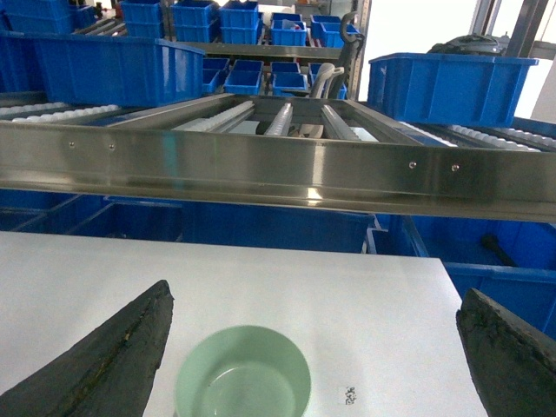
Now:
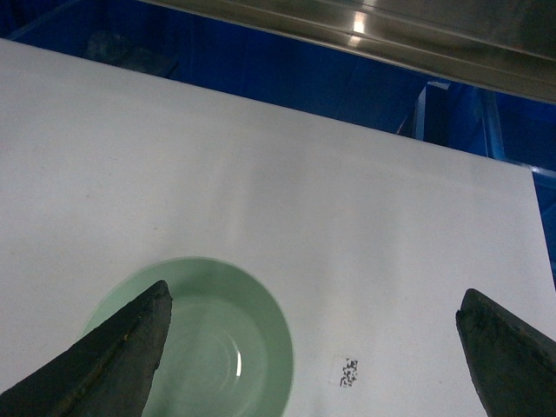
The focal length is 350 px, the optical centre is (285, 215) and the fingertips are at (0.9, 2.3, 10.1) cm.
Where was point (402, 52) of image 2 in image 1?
[349, 205]
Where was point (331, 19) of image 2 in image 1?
[291, 193]
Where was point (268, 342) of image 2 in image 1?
[291, 381]
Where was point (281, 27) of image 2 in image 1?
[255, 201]
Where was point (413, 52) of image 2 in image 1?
[357, 204]
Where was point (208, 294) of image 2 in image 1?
[244, 359]
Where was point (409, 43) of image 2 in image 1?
[353, 199]
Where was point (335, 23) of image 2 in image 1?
[295, 195]
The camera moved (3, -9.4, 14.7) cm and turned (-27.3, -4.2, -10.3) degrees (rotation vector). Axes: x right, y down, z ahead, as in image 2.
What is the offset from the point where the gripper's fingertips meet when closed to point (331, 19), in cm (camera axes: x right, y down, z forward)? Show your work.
In image 1: (291, 193)
Lens distortion: small, but the parallax is too slight for a reliable depth
Depth ≈ 28.1 cm
Right of the camera ≈ 3.7 cm
Down from the camera ≈ -15.9 cm
From the fingertips = (right, down, depth) - fingertips = (3.7, -15.9, 28.1) - (0.9, 2.3, 10.1) = (2.8, -18.2, 18.0) cm
Would closing now pinch that exact spot? no
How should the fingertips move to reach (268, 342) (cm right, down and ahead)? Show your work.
In image 1: (291, 381)
Lens distortion: small
Corrected for the turn = (291, 381) rotated by (27.3, 4.2, 10.3) degrees = (303, 205)
Parallax in y = 205 - 342 = -137 px
Pixels from centre = 205 - 215 = -10 px
Depth = (focal length * move down - pixels from centre * move ahead) / parallax = (350 * (-9.4) - (-10) * 14.7) / (-137) = (-3290 - (-147)) / (-137) = -3143 / (-137) = 22.9 cm
Right of the camera = (x - centre x) * depth / focal length = (268 - 285) * 22.9 / 350 = -1.1 cm
Down from the camera = (y - centre y) * depth / focal length = (342 - 215) * 22.9 / 350 = 8.3 cm
From the fingertips = (right, down, depth) - fingertips = (-1.1, 8.3, 22.9) - (0.9, 2.3, 10.1) = (-2.0, 6.0, 12.8) cm
Would closing now pinch that exact spot? no
